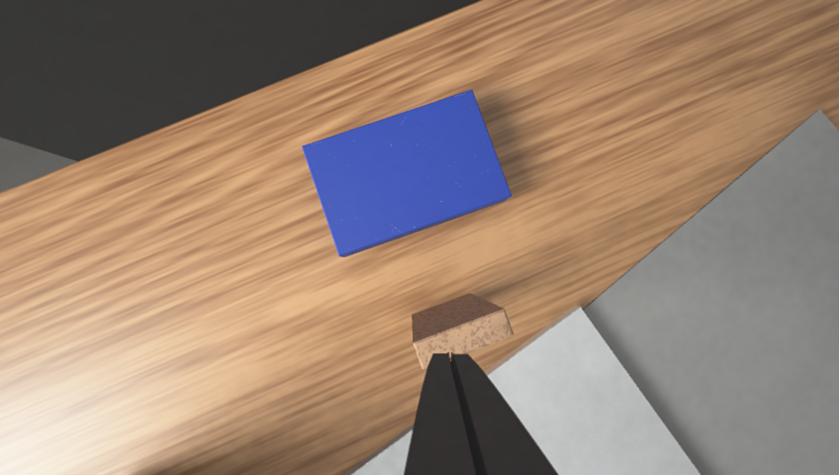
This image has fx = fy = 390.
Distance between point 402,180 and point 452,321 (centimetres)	9.7cm
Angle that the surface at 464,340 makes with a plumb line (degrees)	90 degrees
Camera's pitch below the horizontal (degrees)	86 degrees
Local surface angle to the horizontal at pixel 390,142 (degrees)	0 degrees
